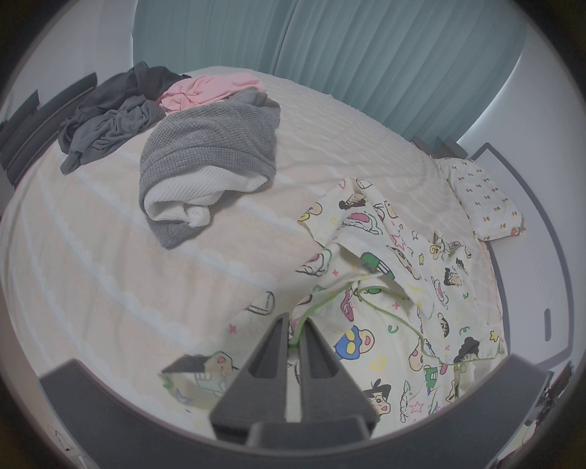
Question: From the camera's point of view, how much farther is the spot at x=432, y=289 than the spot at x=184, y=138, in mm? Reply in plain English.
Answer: About 90 millimetres further away.

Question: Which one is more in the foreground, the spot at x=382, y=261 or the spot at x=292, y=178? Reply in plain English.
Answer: The spot at x=382, y=261 sits closer.

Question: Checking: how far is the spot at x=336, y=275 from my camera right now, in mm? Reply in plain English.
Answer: 167 millimetres, roughly.

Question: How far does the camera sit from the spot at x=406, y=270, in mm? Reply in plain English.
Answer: About 141 millimetres.

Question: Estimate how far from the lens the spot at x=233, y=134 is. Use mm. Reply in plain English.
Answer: 147 millimetres.

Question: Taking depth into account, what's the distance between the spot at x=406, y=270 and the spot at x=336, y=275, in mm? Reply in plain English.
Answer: My estimate is 76 millimetres.

